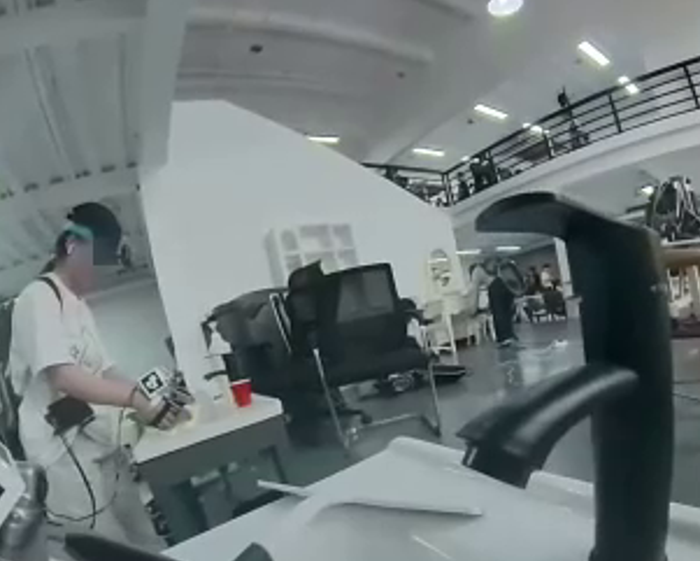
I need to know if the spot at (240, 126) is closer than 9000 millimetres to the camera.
Yes
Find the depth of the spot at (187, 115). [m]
Approximately 3.807 metres
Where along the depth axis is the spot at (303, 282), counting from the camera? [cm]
Approximately 253.8 centimetres
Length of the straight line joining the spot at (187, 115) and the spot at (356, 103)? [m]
Approximately 4.988 metres
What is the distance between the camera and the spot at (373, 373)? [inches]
Approximately 59.9 inches
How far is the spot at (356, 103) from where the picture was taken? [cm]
Approximately 797.8 centimetres
